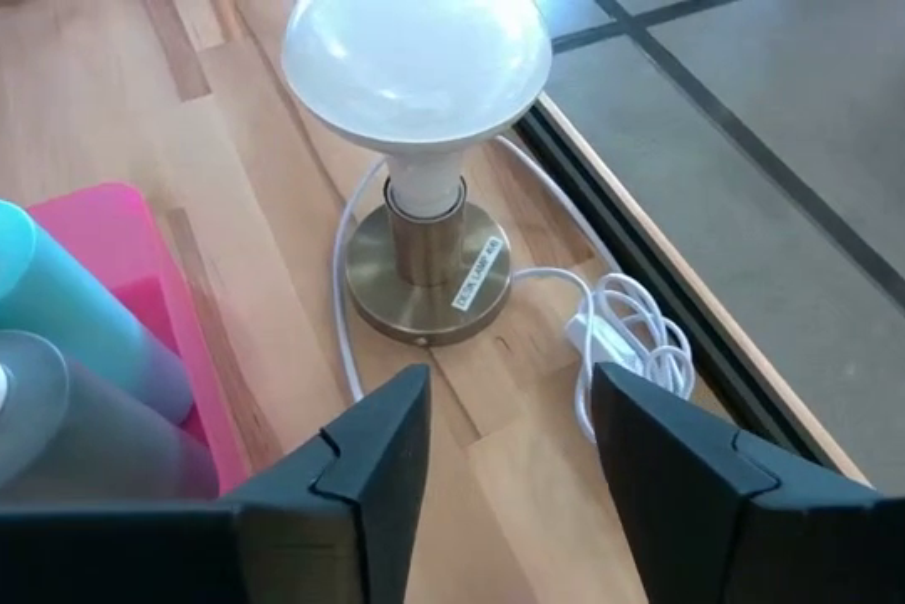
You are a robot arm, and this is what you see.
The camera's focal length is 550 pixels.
Input: Move the jaws to point at the white ball-topped stand at 416,101: how far each way? Give it in cm.
Output: left 2.8, up 5.3
Input: Along the approach axis, how far is the white ball-topped stand at 416,101 ahead of the jaws? Give it in cm. Digits only.
Output: 8.8
